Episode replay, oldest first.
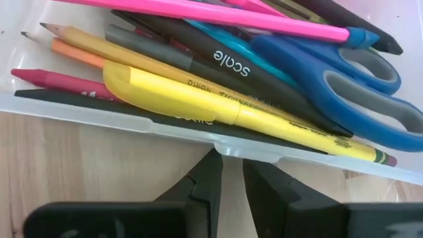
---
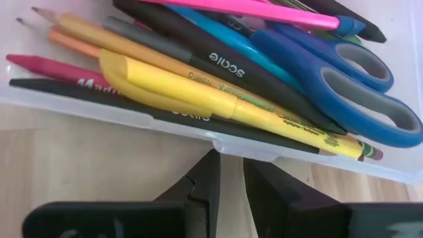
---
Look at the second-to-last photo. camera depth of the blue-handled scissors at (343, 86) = 10.8 centimetres
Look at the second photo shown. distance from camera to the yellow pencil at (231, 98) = 10.0 centimetres
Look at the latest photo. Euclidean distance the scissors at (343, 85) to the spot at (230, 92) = 5.8 centimetres
